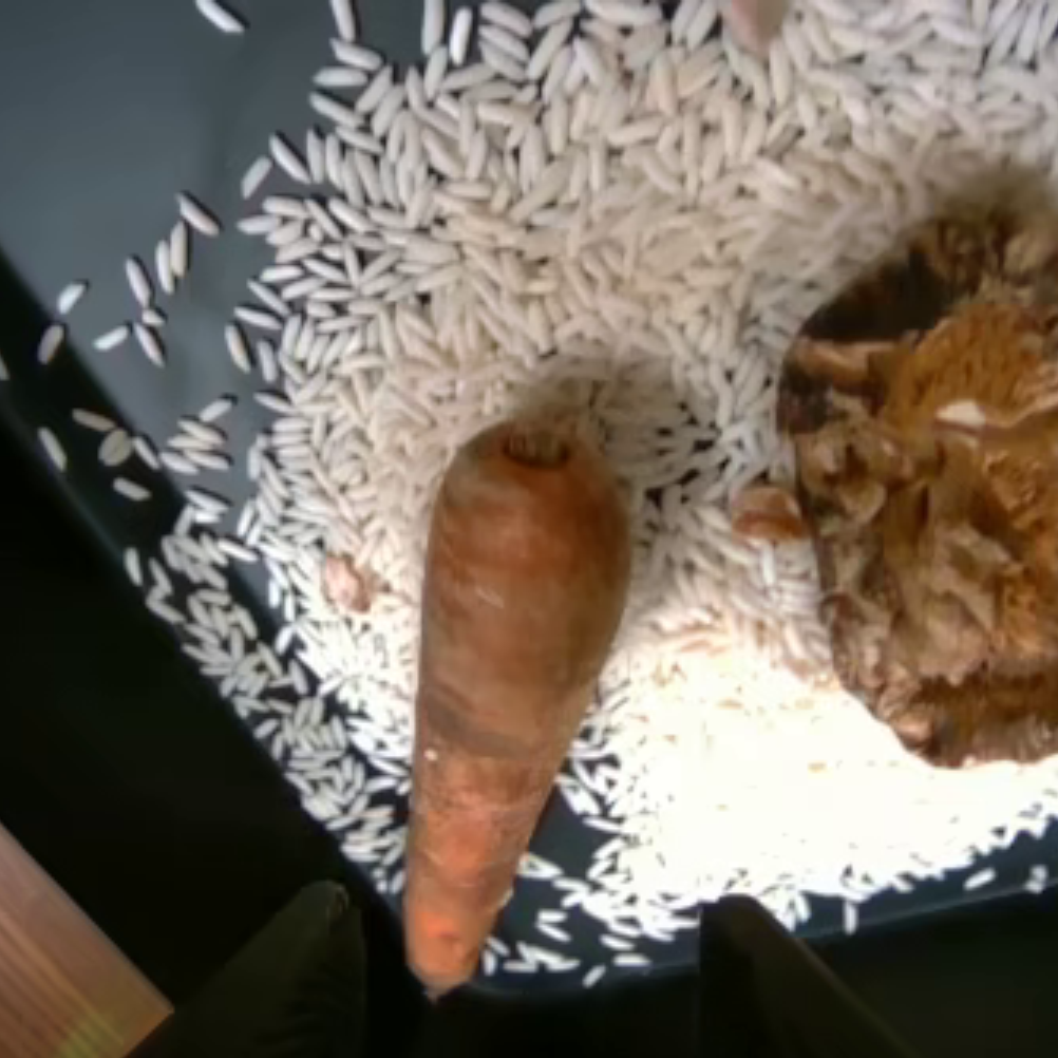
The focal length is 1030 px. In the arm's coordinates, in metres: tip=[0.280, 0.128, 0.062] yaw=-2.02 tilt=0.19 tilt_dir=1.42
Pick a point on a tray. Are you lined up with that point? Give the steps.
Tray: at (90, 109)
Going straight down, the gripper lands at: (587, 664)
Error right in the image ≈ -0.072 m
Error up in the image ≈ 0.063 m
Image right, in the arm's axes = (cos(yaw), sin(yaw)) = (cos(-2.02), sin(-2.02)) = (-0.434, -0.901)
Image up, in the arm's axes = (-sin(yaw), cos(yaw)) = (0.901, -0.434)
Move = error right · image right + error up · image up = -0.072 · (-0.434, -0.901) + 0.063 · (0.901, -0.434) = (0.088, 0.038) m
Target = tip + move = (0.280, 0.128) + (0.088, 0.038) = (0.368, 0.166) m
Length of the move = √(0.088² + 0.038²) = 0.096 m
Lined up (within 0.02 m)? 0.096 ≥ 0.02, so no
